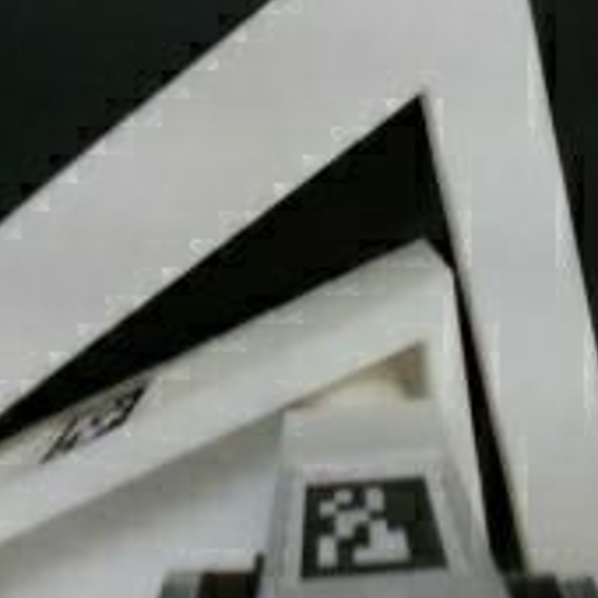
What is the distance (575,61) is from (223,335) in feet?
0.313

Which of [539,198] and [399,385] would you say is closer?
[539,198]

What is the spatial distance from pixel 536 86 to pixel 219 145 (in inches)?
2.46

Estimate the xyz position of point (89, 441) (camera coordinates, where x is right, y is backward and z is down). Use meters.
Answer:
(-0.045, -0.122, 0.017)

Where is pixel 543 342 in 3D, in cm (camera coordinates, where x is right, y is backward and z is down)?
(5.0, -11.1, 0.5)

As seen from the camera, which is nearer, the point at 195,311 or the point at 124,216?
the point at 124,216

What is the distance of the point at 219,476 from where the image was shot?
151 mm

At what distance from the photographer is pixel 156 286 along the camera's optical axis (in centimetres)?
11.9

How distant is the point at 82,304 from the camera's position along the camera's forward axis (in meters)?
0.122

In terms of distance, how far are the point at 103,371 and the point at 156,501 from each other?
0.080 feet

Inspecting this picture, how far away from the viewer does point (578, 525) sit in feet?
0.375

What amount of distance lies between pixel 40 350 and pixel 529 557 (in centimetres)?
10.9

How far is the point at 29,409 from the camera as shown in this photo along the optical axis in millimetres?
156

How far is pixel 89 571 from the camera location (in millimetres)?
159

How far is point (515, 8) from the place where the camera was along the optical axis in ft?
0.339

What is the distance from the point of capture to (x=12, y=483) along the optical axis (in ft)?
0.410

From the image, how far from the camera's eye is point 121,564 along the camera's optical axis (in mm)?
157

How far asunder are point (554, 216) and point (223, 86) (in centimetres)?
6.7

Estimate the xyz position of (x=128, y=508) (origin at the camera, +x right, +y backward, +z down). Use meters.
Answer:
(-0.046, -0.155, 0.032)

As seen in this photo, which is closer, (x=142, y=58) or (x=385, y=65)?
(x=385, y=65)

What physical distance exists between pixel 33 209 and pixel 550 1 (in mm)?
118
